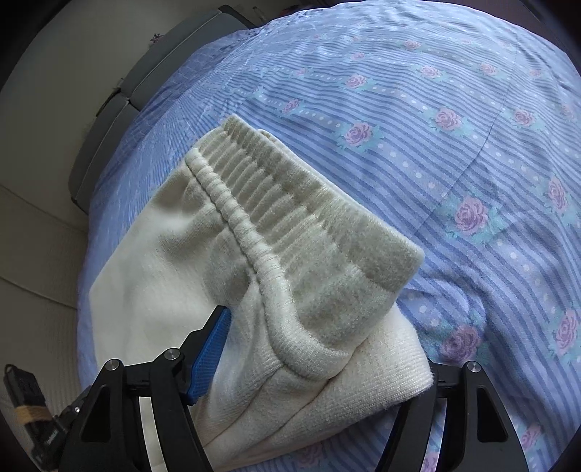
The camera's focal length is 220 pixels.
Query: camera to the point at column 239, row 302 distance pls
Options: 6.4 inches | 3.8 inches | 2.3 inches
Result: 3.8 inches
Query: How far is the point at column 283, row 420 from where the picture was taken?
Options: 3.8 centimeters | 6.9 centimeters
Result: 6.9 centimeters
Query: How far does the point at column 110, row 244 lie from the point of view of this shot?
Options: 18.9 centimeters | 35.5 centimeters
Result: 35.5 centimeters
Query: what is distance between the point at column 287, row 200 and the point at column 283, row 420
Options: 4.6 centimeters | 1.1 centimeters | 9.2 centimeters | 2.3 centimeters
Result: 9.2 centimeters
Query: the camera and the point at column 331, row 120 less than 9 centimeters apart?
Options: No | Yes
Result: No
